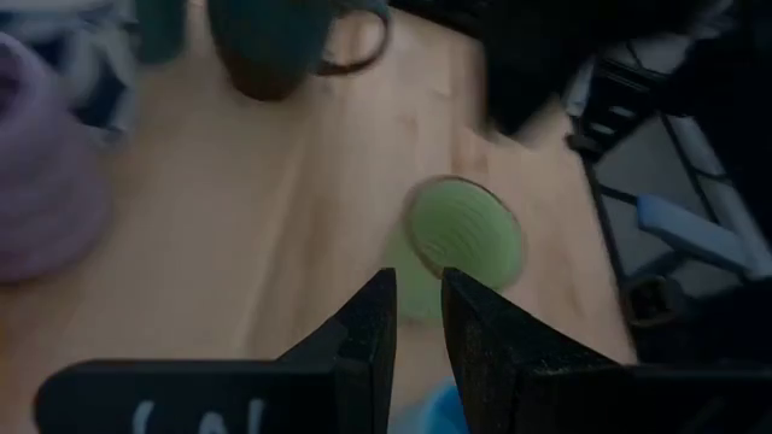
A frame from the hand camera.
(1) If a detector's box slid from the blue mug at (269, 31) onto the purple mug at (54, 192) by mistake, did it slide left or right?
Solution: Left.
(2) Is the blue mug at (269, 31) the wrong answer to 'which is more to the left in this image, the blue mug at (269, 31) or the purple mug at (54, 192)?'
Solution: Yes.
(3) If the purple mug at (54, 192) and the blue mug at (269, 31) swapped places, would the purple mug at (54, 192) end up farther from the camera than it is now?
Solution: Yes.
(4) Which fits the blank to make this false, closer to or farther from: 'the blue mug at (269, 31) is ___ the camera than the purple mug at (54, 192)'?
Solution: Closer to.
